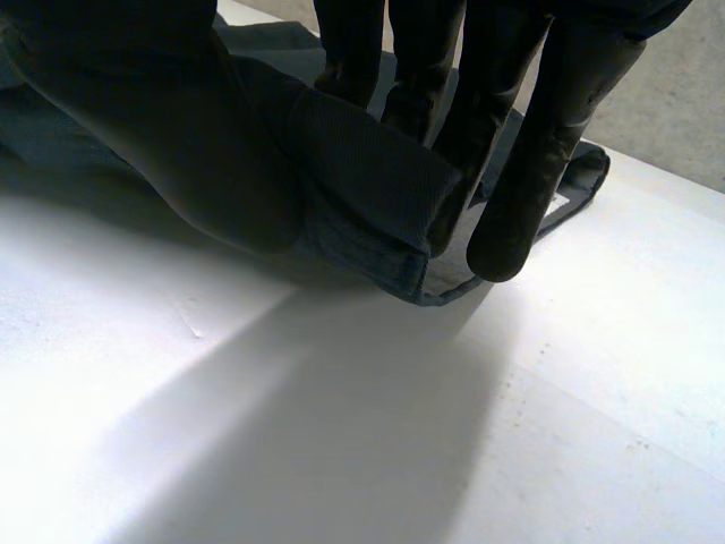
1. Camera-wise, the point at (x=24, y=251) or the point at (x=337, y=441), which is closer? Format: JSON
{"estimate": "point at (x=337, y=441)"}
2. please estimate depth for the point at (x=528, y=272)
Give it in centimeters. Format: JSON
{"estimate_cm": 24.3}
3. Which is more close to camera, the point at (x=688, y=485) or the point at (x=531, y=512)? Format: JSON
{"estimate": "point at (x=531, y=512)"}
4. Need depth of the point at (x=158, y=373) from the camera. Give it in centimeters. Format: JSON
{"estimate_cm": 13.4}
5. Need depth of the point at (x=229, y=377) from the camera. Give it in centimeters. Format: JSON
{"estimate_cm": 13.9}
